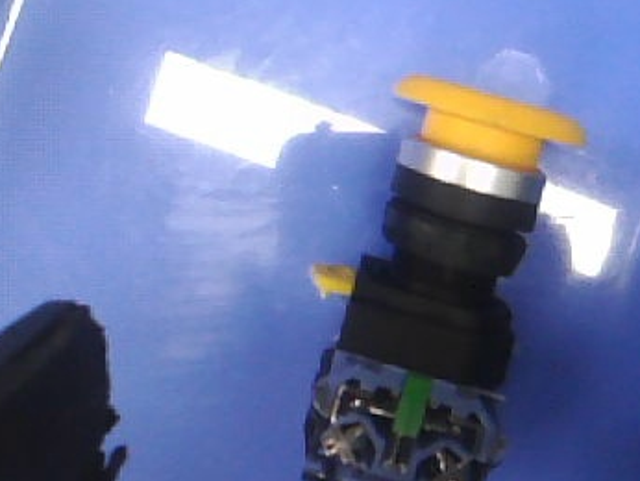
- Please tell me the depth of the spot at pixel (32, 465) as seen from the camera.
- approx. 9.4 cm
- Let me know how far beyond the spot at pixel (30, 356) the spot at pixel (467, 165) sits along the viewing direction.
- approx. 7.0 cm
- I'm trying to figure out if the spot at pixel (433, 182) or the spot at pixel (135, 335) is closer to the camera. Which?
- the spot at pixel (433, 182)
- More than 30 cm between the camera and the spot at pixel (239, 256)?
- no
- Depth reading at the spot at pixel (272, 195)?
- approx. 20.0 cm
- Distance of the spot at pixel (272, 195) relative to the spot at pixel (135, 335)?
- approx. 4.2 cm
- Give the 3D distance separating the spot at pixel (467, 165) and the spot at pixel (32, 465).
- approx. 9.6 cm
